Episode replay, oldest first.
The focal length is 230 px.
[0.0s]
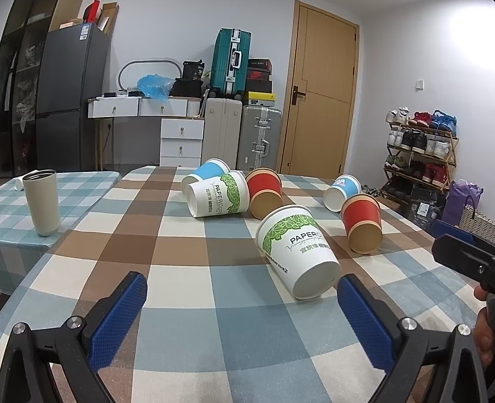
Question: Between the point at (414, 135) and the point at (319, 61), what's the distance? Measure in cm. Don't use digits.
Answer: One hundred eighty centimetres.

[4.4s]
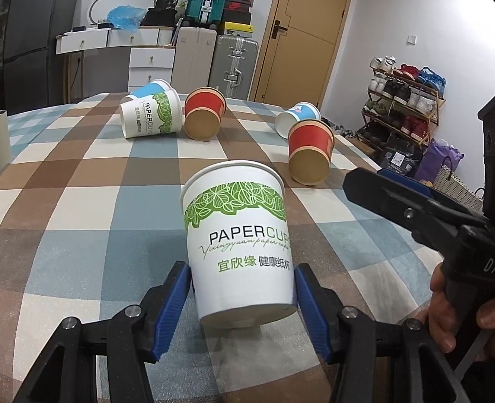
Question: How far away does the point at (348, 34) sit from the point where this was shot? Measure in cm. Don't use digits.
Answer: Two hundred fifty-one centimetres.

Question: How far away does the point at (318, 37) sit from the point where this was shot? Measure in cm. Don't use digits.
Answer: Two hundred forty-eight centimetres.

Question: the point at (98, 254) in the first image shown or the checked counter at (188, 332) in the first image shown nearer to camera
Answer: The checked counter at (188, 332) in the first image shown.

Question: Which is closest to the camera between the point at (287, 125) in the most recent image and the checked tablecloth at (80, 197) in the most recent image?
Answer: The checked tablecloth at (80, 197) in the most recent image.

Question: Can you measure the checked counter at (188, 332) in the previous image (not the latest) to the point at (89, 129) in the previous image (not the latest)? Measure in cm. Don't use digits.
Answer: Two hundred fifty-one centimetres.

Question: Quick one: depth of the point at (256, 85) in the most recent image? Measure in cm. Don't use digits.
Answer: Two hundred sixty-four centimetres.

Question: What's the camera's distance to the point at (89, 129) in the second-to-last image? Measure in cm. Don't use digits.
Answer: One hundred eighty-nine centimetres.

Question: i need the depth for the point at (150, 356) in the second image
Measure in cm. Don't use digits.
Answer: Seven centimetres.

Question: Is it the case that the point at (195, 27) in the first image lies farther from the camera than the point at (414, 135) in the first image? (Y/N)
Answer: Y.

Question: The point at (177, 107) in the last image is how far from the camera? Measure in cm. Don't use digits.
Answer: Thirty-three centimetres.

